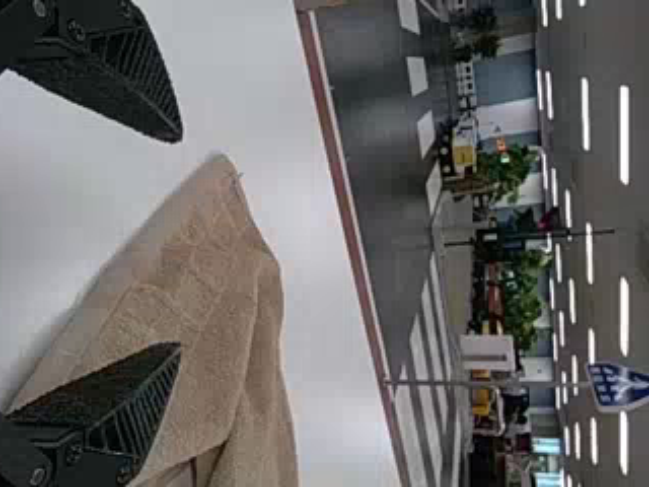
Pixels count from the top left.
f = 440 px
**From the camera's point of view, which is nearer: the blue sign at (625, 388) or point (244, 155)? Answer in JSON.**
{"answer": "point (244, 155)"}

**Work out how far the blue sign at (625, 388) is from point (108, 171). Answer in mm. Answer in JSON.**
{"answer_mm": 3478}

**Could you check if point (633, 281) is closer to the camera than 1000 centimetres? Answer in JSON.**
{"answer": true}

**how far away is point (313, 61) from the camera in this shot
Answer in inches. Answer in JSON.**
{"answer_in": 110}

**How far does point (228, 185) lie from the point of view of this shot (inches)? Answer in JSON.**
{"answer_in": 15}

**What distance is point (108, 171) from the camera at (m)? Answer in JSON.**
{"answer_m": 0.28}

